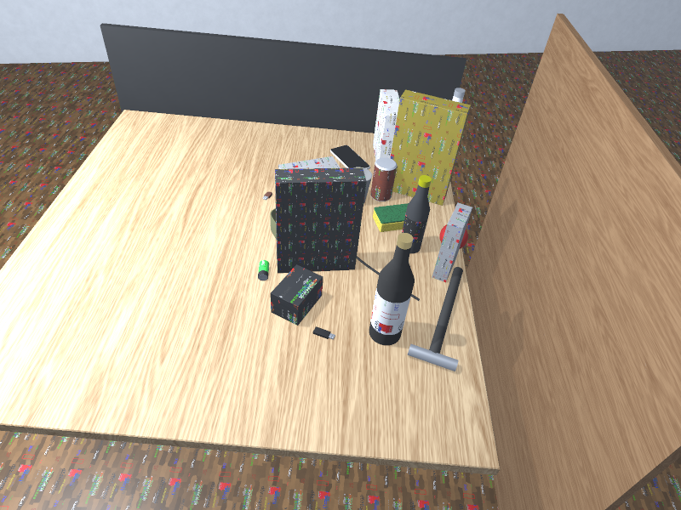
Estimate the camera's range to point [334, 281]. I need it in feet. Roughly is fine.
about 4 ft
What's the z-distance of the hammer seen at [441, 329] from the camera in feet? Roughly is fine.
about 4 ft
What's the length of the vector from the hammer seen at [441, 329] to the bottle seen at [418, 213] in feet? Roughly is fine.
about 1 ft
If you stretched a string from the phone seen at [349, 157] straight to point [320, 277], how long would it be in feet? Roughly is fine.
about 2 ft
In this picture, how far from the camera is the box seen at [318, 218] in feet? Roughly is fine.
about 4 ft
